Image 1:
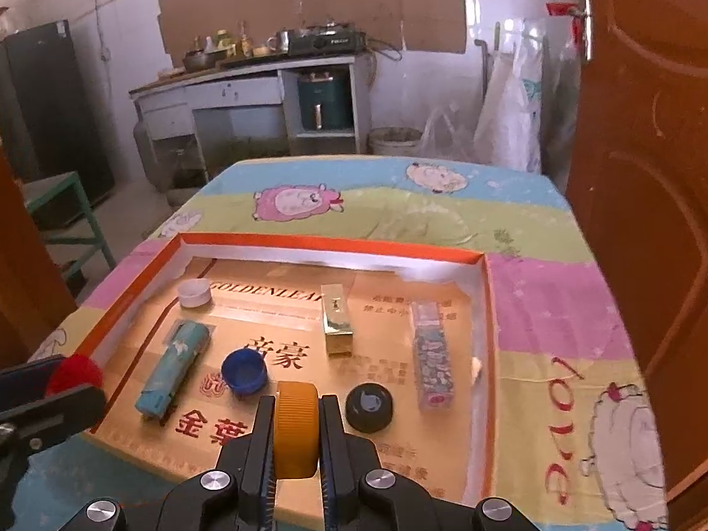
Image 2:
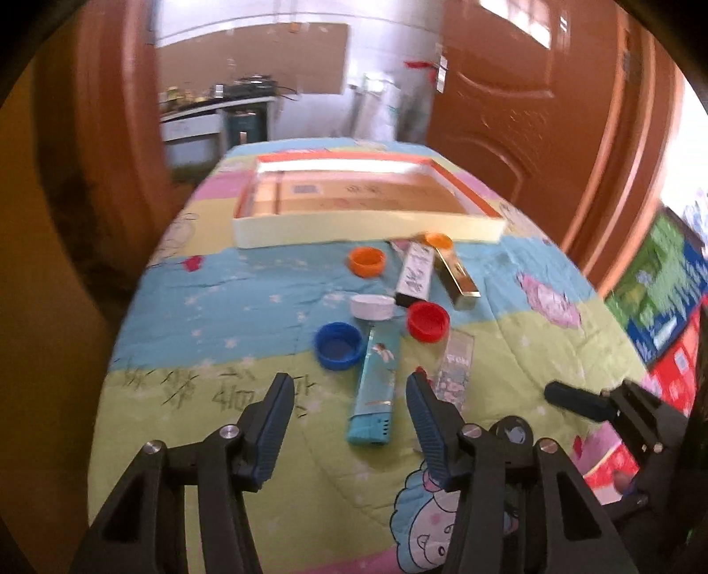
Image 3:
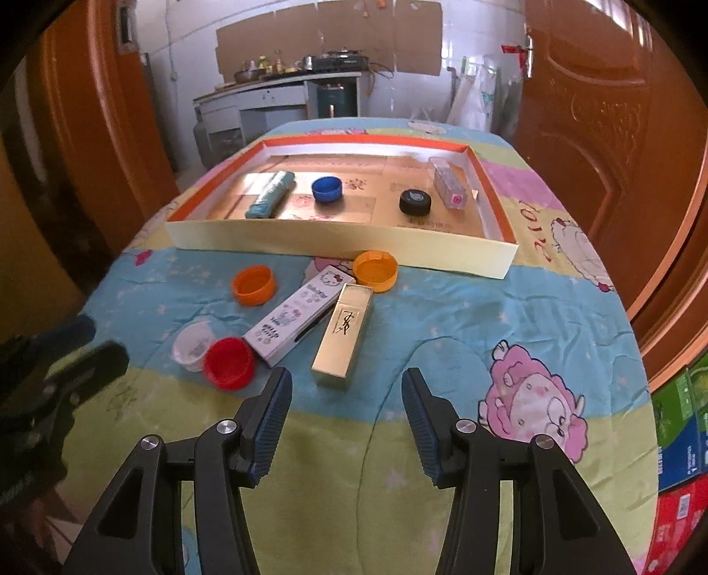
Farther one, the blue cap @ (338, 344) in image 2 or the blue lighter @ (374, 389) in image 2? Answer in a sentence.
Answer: The blue cap is further away.
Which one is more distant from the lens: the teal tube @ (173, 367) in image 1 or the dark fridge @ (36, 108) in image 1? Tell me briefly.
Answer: the dark fridge
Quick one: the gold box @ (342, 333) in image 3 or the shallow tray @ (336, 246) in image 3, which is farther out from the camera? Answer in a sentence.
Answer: The shallow tray is the farther one.
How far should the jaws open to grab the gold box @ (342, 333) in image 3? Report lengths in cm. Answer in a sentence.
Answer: It measures about 1.9 cm.
